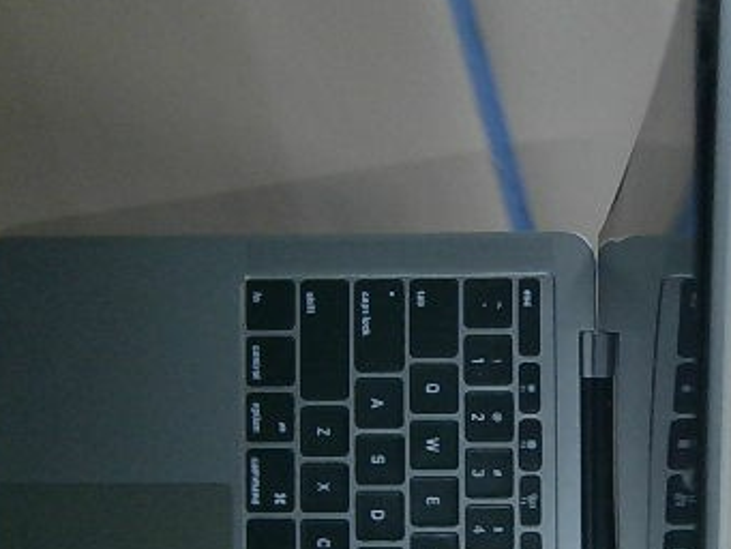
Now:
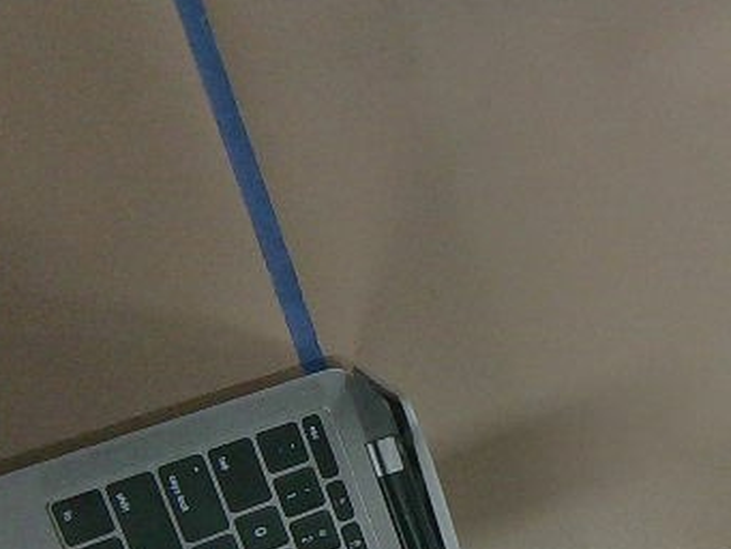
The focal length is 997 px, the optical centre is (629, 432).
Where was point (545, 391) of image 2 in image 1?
out of view
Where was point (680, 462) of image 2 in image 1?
out of view
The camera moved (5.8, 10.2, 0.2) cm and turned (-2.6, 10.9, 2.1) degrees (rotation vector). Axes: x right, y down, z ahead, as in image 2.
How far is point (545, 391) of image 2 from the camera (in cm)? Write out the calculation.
In image 1: out of view, so can't triangulate
Estimated depth ≈ 46.3 cm
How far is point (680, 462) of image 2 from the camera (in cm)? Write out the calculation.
In image 1: out of view, so can't triangulate
Estimated depth ≈ 50.0 cm
